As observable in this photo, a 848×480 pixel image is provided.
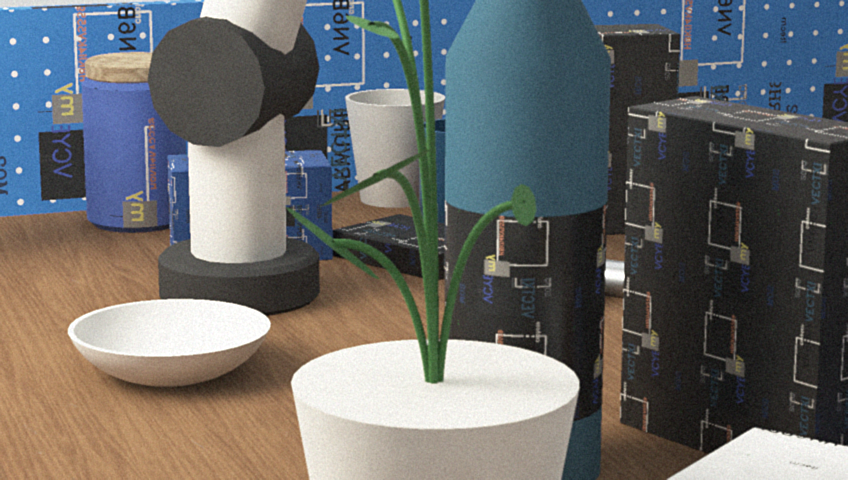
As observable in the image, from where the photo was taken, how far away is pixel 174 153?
5.406ft

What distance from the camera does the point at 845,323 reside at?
106.9cm

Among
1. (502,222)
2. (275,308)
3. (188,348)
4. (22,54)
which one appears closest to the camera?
(502,222)

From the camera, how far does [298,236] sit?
155.3 cm

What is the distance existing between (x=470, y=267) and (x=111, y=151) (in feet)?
2.14

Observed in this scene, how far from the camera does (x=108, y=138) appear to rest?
5.341ft

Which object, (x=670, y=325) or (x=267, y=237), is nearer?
(x=670, y=325)

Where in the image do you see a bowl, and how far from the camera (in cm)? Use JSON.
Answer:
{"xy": [169, 336], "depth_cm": 132.0}

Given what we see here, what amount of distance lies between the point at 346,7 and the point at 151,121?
0.967ft

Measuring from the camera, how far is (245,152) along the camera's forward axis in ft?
4.58

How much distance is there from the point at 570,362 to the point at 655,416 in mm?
125

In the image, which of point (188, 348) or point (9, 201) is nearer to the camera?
point (188, 348)

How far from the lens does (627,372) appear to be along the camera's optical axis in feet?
3.85

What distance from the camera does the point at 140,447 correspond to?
114.1 cm

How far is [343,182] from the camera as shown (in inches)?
74.30

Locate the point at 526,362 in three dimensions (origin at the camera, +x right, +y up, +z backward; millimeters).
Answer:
(47, -57, -914)

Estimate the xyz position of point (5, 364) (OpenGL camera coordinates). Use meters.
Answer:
(-0.274, -0.082, -1.295)

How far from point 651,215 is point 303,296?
0.36m

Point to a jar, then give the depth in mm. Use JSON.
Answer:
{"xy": [125, 146], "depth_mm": 1626}
